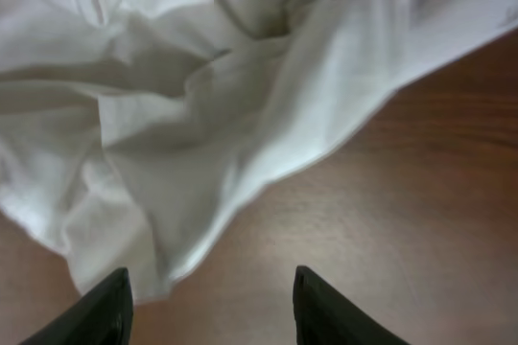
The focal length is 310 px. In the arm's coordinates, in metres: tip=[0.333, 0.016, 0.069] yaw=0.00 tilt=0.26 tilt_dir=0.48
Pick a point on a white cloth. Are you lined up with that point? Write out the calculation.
White cloth: at (123, 111)
Where the gripper would land: (179, 185)
Offset right in the image ≈ -0.025 m
Offset up in the image ≈ 0.043 m
Image right, in the arm's axes = (cos(yaw), sin(yaw)) = (cos(0.00), sin(0.00)) = (1.000, 0.000)
Image up, in the arm's axes = (-sin(yaw), cos(yaw)) = (0.000, 1.000)
Move = offset right · image right + offset up · image up = -0.025 · (1.000, 0.000) + 0.043 · (0.000, 1.000) = (-0.025, 0.043) m
Target = tip + move = (0.333, 0.016) + (-0.025, 0.043) = (0.308, 0.059) m
Length of the move = √((-0.025)² + 0.043²) = 0.050 m
Lined up (within 0.02 m)? 0.050 ≥ 0.02, so no
